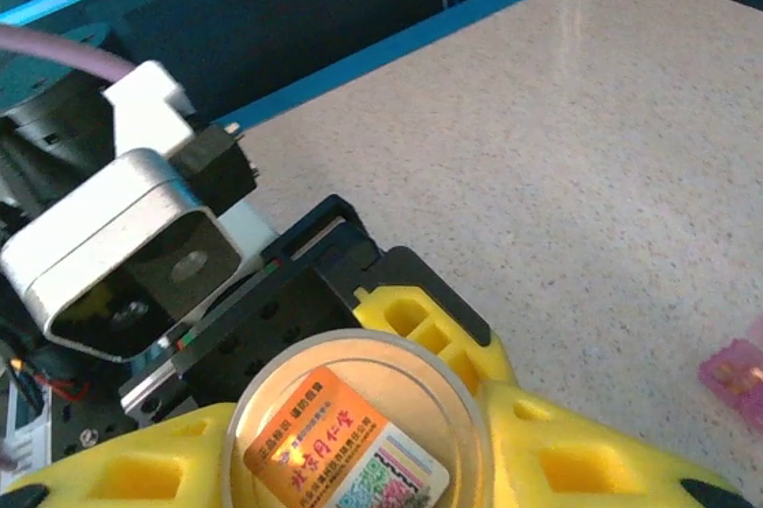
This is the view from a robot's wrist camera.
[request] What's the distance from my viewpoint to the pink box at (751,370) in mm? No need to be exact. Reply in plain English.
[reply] Close to 328 millimeters.
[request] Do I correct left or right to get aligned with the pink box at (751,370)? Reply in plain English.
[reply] Pretty sure it's right.
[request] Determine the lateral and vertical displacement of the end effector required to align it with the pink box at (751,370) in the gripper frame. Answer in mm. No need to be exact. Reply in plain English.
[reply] It's 246 millimeters to the right and 153 millimeters down in the gripper's frame.
